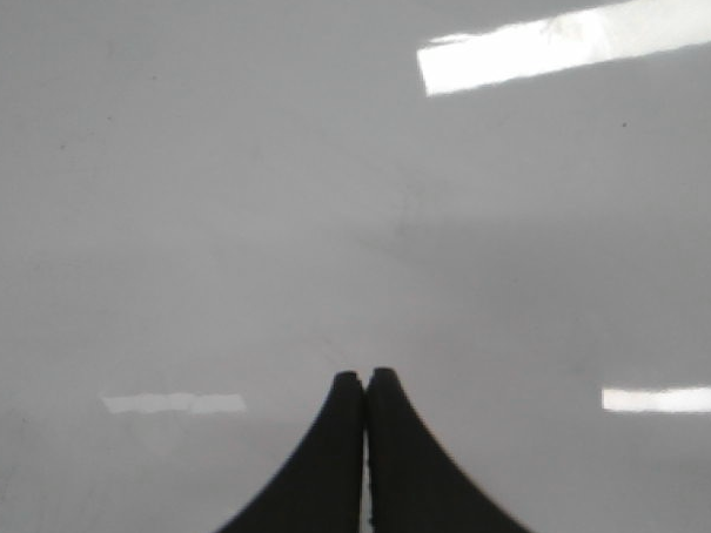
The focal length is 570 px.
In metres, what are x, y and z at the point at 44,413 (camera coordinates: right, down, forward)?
(-0.122, 0.058, 0.231)

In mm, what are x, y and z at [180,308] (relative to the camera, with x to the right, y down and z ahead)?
(-65, 15, 215)

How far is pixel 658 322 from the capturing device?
16.3cm

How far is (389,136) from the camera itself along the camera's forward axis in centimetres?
19.1

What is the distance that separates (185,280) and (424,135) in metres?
0.102

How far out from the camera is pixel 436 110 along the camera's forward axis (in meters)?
0.186

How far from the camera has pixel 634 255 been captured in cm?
16.6

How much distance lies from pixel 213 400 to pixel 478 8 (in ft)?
0.527

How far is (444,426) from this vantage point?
18.2 centimetres

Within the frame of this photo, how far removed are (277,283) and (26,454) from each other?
127mm

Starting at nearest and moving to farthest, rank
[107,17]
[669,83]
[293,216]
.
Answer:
[669,83]
[293,216]
[107,17]

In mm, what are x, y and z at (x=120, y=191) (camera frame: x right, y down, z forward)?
(-91, -29, 226)

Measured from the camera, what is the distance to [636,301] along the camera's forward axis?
16.5 cm

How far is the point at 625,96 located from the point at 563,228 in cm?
4.2

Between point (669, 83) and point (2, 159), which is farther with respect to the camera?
point (2, 159)

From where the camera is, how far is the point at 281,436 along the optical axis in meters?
0.199

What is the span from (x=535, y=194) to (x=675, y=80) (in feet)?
0.163

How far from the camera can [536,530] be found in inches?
6.77

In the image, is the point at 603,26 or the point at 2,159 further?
the point at 2,159

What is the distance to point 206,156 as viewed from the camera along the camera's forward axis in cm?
21.4

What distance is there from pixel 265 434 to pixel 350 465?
129mm

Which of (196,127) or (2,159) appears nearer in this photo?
(196,127)

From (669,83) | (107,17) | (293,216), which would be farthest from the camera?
(107,17)
